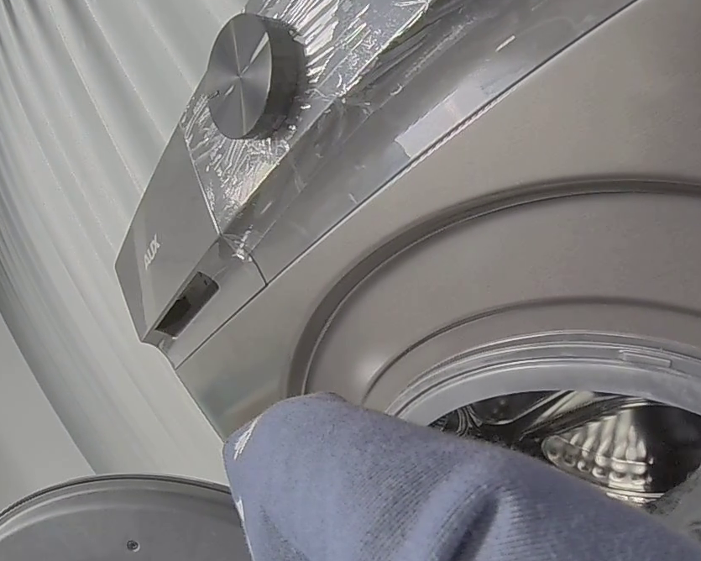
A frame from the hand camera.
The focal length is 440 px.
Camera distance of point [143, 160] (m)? 1.181
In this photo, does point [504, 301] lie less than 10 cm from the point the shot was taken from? no
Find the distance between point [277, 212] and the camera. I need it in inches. 9.0
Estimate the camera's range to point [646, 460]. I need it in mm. 478
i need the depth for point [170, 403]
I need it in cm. 169.4
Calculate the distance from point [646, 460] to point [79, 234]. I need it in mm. 1977
